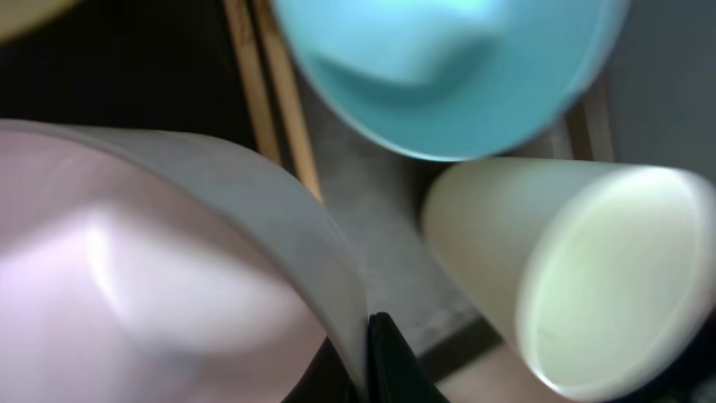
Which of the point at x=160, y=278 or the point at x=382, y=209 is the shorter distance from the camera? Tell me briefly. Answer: That would be the point at x=160, y=278.
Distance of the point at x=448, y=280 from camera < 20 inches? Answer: yes
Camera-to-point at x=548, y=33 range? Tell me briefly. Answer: Maybe 5.3 inches.
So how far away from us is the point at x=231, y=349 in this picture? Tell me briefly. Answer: It's about 5.6 inches away.
